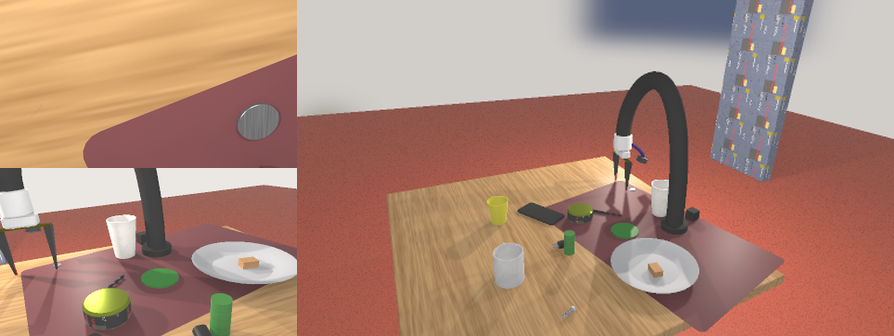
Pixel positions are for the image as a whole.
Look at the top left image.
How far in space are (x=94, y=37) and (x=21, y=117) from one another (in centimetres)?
5.4

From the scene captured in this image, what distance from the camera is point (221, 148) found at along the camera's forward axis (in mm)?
106

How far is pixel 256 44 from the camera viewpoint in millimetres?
87

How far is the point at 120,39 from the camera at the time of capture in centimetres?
8.3

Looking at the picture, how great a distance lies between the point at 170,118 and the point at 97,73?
0.137 feet

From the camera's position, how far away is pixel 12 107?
92 millimetres

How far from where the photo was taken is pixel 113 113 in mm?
96

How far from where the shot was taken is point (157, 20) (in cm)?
8.1

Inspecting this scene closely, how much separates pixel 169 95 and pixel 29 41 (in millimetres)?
65

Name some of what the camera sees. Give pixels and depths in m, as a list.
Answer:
- coin [257,121]: 0.098 m

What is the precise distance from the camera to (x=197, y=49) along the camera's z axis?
3.39 inches

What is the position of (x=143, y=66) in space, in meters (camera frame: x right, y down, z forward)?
(-0.002, -0.008, 0.088)

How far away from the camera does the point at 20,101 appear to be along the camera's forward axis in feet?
0.300

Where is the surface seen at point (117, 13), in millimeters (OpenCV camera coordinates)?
(-13, -28, 80)

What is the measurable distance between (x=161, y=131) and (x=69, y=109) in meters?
0.047
